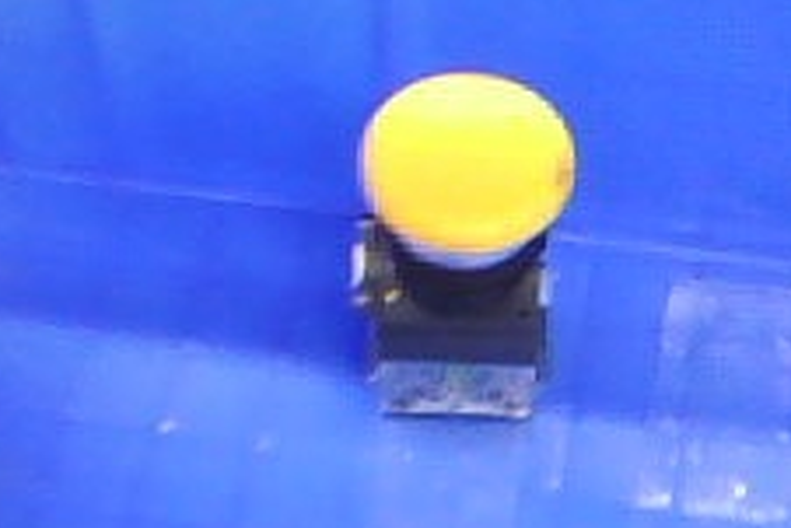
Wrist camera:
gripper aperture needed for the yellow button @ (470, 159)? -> ~3.6 centimeters
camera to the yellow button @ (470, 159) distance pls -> ~29.7 centimeters
